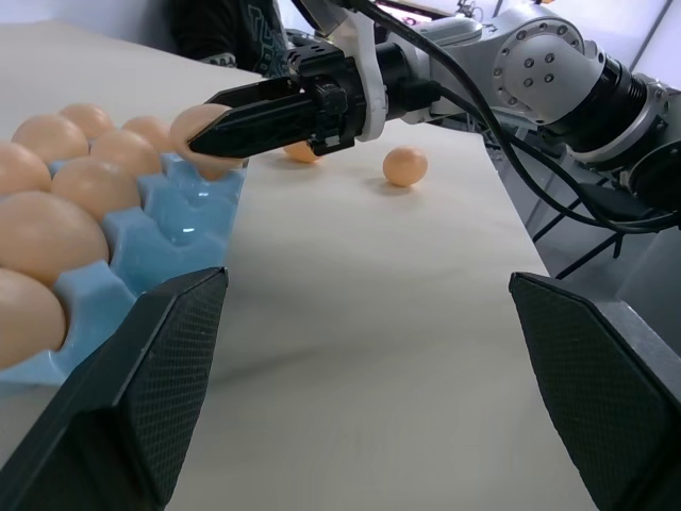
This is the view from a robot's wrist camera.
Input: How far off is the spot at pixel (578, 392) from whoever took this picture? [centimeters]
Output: 7.4 cm.
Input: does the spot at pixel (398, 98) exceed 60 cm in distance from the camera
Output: Nope.
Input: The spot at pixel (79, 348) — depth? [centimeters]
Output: 17.3 cm.
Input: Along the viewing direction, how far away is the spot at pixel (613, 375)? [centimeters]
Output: 6.6 cm.
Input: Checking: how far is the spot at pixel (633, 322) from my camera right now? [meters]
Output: 0.070 m.
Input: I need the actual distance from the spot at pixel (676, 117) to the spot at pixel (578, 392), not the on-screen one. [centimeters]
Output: 28.6 cm.
